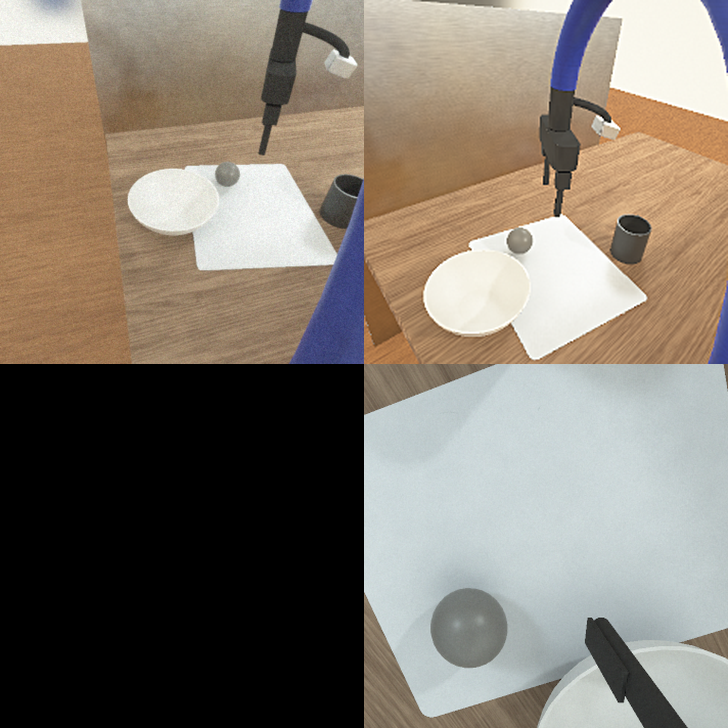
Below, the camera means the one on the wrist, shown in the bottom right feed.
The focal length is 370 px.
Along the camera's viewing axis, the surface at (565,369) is 254 millimetres out.
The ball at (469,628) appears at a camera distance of 241 millimetres.
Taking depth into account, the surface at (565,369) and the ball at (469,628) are 186 millimetres apart.
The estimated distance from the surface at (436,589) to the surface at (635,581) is 158 millimetres.
